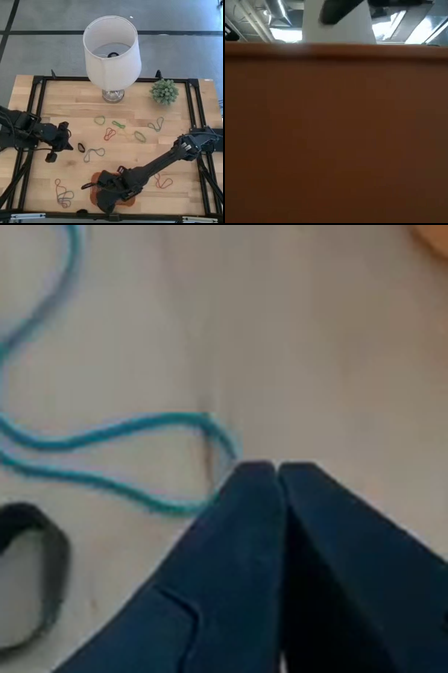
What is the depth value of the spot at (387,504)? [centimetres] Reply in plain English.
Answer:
27.1 centimetres or so.
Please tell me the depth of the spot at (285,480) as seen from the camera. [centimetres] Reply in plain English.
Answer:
Maybe 10.1 centimetres.
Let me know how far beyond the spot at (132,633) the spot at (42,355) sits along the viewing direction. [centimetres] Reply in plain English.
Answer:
Just about 20.0 centimetres.
